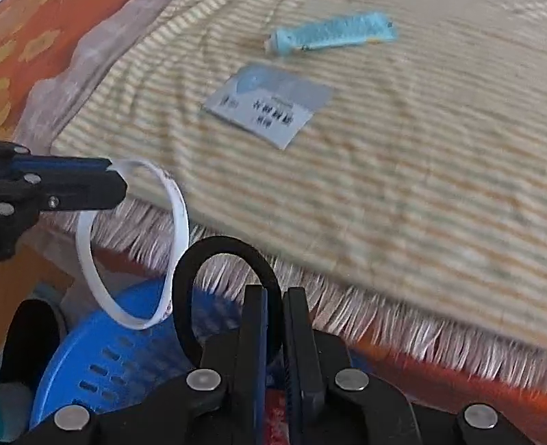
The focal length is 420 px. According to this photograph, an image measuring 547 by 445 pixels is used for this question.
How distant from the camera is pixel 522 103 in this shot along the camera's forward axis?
25.5 centimetres

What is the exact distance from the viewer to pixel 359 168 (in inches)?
9.93

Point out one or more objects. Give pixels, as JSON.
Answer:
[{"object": "black ring", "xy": [183, 291]}]

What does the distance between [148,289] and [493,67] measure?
311mm

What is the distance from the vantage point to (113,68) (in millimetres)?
337

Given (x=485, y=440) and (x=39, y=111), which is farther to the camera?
(x=39, y=111)

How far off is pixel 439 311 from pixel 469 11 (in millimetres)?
271

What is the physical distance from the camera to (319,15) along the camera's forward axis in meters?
0.338

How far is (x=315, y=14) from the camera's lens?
338 millimetres

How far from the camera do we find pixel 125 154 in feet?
0.965

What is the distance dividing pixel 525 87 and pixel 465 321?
186 mm

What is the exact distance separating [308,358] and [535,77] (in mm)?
296

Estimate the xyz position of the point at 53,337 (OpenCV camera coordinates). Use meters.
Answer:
(-0.320, 0.175, 0.545)

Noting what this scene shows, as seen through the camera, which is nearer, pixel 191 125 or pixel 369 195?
pixel 369 195

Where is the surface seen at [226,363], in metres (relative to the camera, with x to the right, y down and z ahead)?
(-0.011, 0.033, 0.093)

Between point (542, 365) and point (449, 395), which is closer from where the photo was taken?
point (542, 365)

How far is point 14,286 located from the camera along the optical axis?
2.095 ft

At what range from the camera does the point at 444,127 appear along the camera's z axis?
0.253 meters
